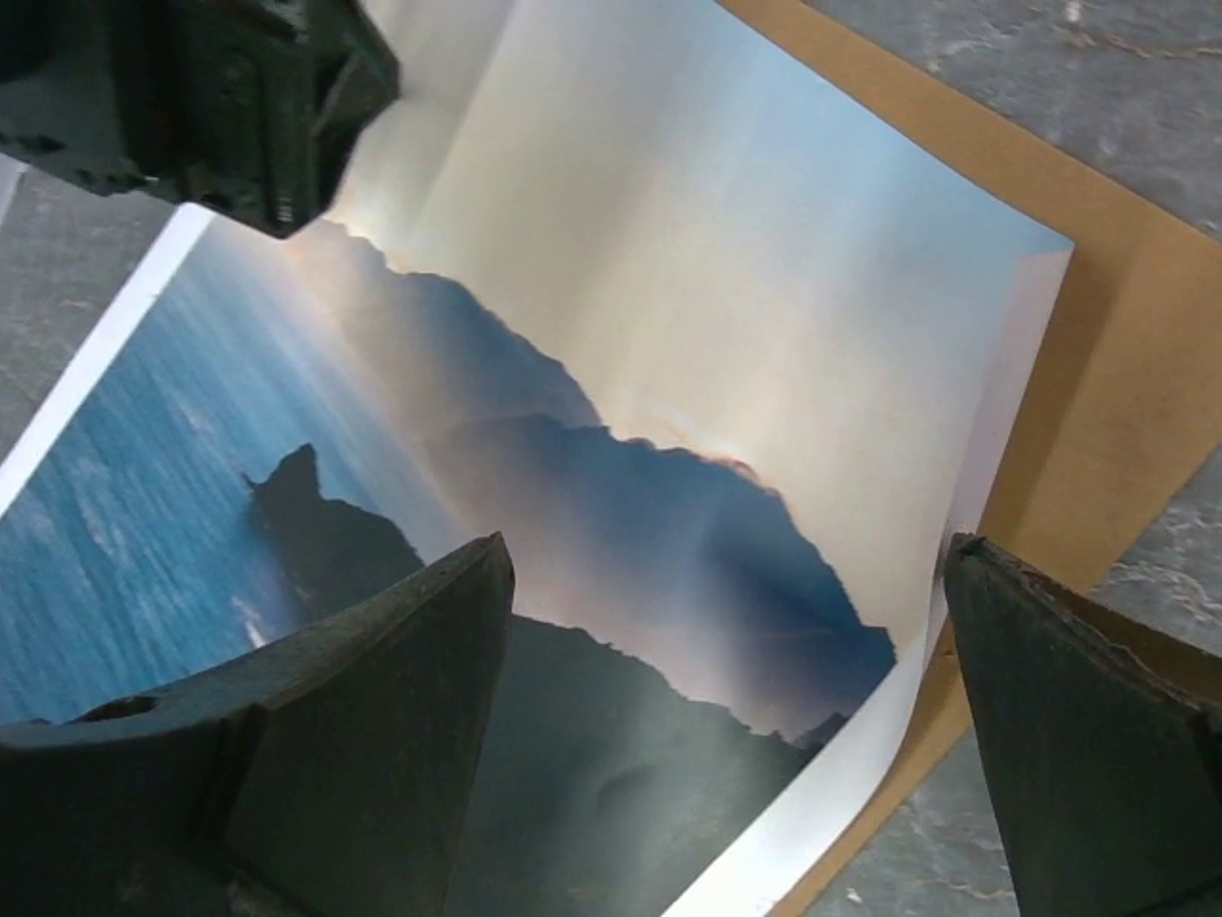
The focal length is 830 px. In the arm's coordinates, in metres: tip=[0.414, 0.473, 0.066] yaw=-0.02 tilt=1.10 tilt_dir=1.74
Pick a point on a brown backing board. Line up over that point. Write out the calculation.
Brown backing board: pixel (1180, 329)
Going straight down, the gripper lands at: (801, 567)
Gap right in the image ≈ 0.085 m
Gap up in the image ≈ 0.049 m
Image right, in the arm's axes = (cos(yaw), sin(yaw)) = (cos(-0.02), sin(-0.02)) = (1.000, -0.020)
Image up, in the arm's axes = (-sin(yaw), cos(yaw)) = (0.020, 1.000)
Move = gap right × image right + gap up × image up = 0.085 × (1.000, -0.020) + 0.049 × (0.020, 1.000) = (0.086, 0.047) m
Target = tip + move = (0.414, 0.473) + (0.086, 0.047) = (0.500, 0.520) m
Length of the move = √(0.086² + 0.047²) = 0.098 m
Lined up to begin with (within 0.02 m)? 0.098 ≥ 0.02, so no
